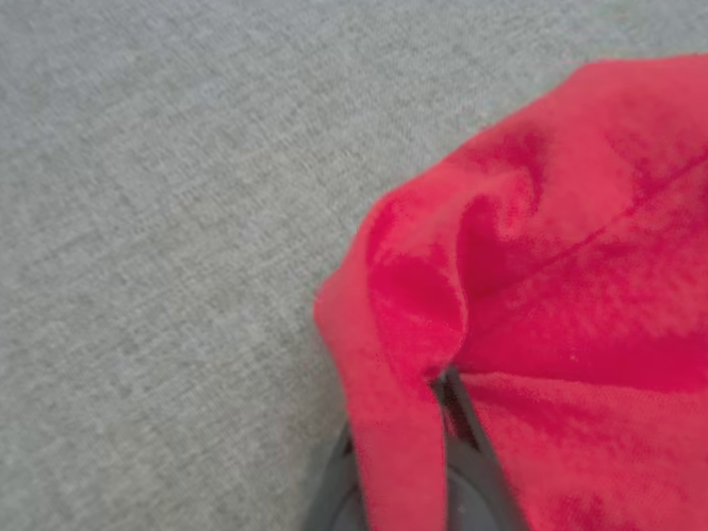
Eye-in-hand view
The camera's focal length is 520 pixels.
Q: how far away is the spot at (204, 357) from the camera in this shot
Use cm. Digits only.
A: 10.0
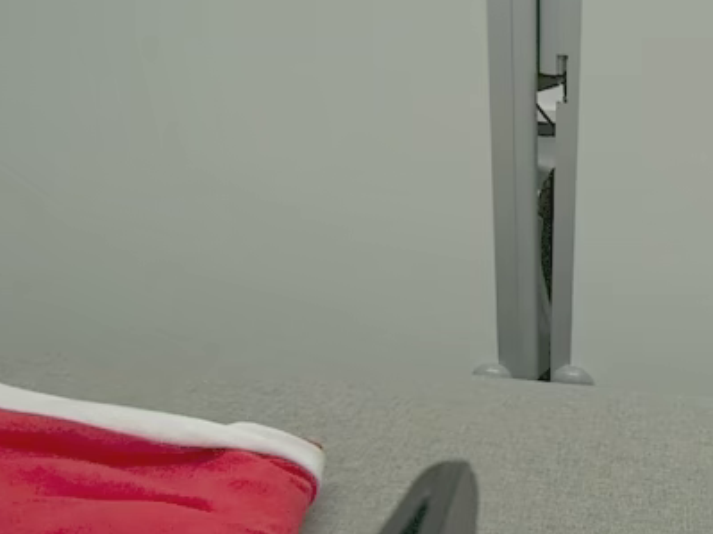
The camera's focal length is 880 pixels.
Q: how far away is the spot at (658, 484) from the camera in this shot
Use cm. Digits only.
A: 33.1
